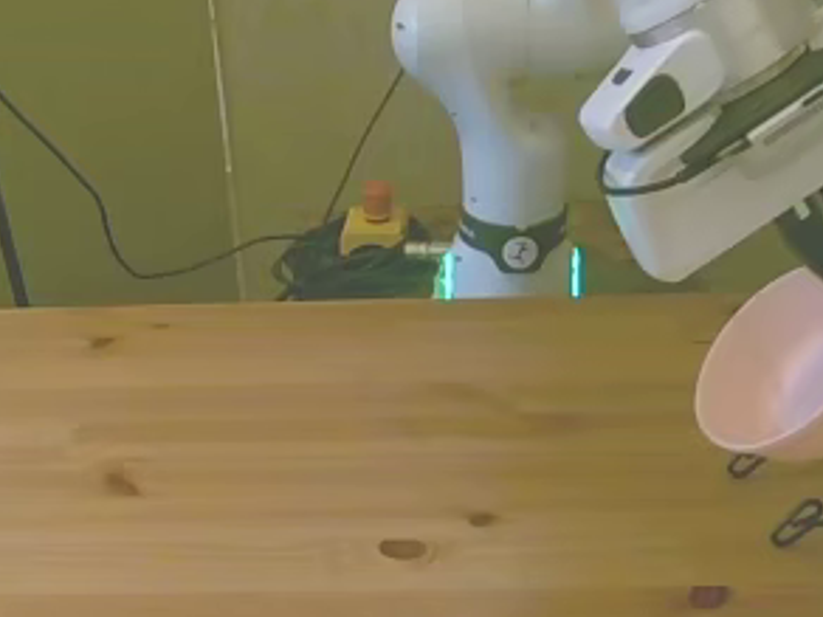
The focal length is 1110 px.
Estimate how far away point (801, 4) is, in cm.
54.8
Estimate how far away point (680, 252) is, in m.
0.60
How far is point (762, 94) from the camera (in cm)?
56.6
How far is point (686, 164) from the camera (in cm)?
59.0
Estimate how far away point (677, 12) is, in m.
0.55
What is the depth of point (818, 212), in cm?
60.7
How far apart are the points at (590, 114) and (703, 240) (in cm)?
9.2
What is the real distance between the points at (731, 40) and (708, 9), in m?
0.02
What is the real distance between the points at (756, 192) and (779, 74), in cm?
6.2
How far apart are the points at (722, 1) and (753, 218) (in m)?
0.12
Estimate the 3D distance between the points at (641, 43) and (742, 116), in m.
0.07
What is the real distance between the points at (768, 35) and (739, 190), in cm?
8.4
